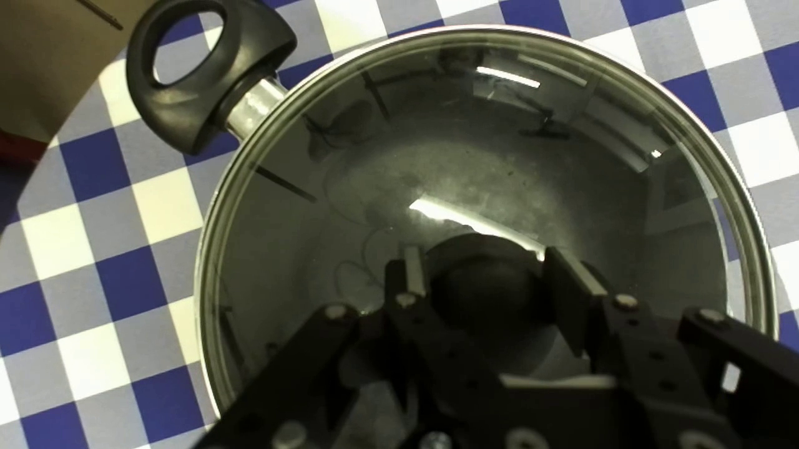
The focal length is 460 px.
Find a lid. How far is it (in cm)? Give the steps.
Position in the image: (472, 130)
Edges: (203, 236), (728, 162)
Span in pixels = sqrt((728 - 203)**2 + (236 - 162)**2) = 530 px
True span ~ 23.3 cm
Distance from the camera = focal length * true span / span in pixels = 460 * 23.3 / 530 = 20.2 cm
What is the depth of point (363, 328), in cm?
11.9
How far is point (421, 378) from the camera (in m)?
0.098
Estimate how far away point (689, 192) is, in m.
0.205
